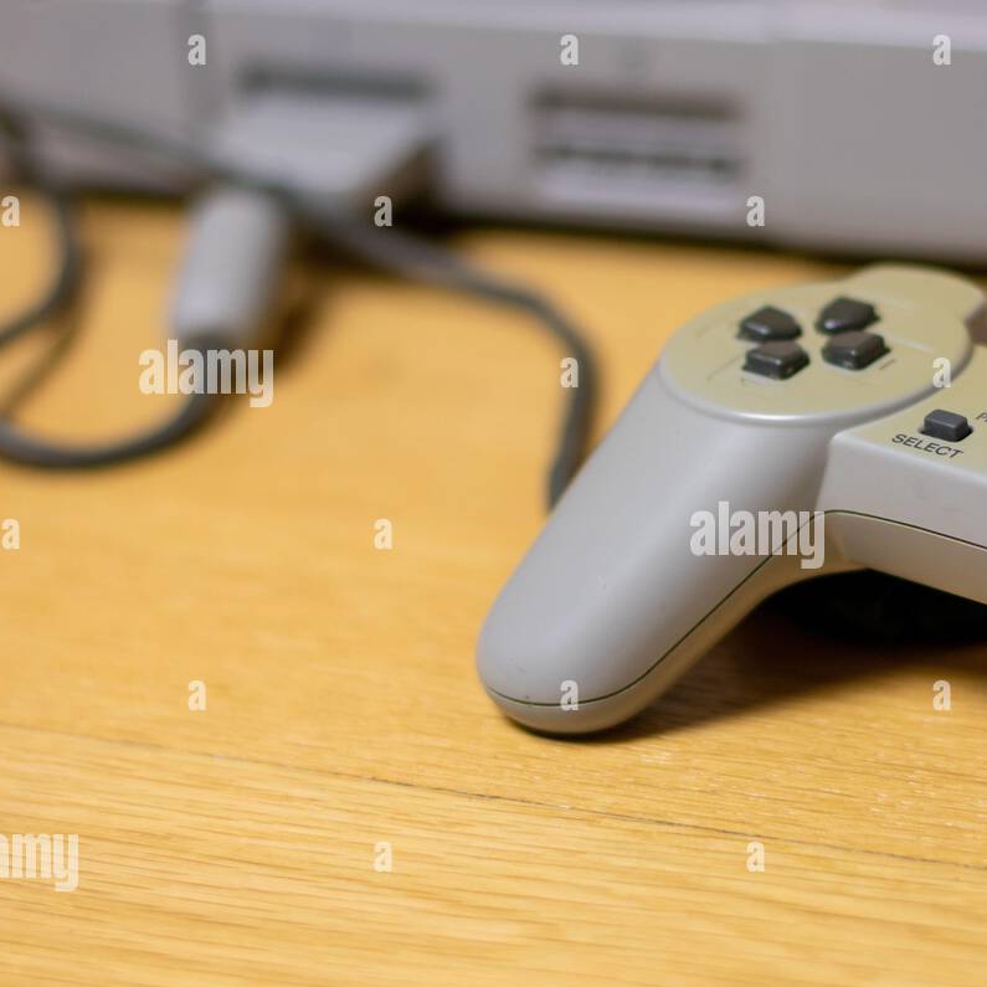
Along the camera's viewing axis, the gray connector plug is 55.5 cm out.
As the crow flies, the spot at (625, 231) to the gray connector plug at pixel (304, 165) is 7.3 cm.
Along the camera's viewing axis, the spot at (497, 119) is 56.0 cm out.
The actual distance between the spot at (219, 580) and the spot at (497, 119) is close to 13.8 cm.
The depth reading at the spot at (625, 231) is 58.4 cm.
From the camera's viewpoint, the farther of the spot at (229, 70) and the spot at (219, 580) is the spot at (229, 70).
